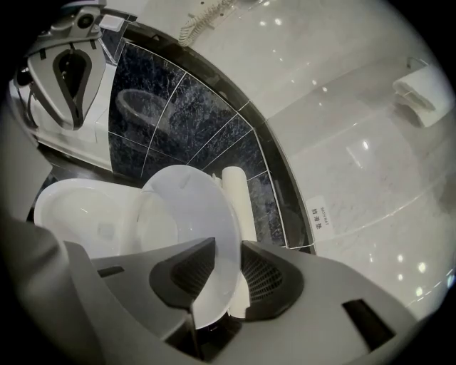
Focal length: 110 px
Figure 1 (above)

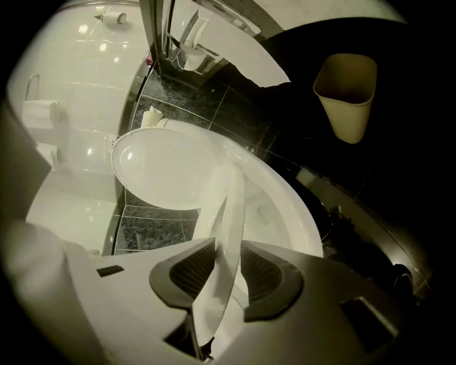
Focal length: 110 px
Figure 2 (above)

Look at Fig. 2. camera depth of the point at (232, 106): 55.7 cm
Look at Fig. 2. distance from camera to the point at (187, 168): 41.5 cm
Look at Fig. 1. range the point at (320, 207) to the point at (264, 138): 30.7 cm
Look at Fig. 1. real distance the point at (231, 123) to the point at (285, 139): 22.9 cm
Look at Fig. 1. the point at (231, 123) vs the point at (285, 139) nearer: The point at (285, 139)
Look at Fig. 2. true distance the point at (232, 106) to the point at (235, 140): 21.4 cm
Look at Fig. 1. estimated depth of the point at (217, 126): 42.4 cm
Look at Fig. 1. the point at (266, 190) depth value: 32.4 cm
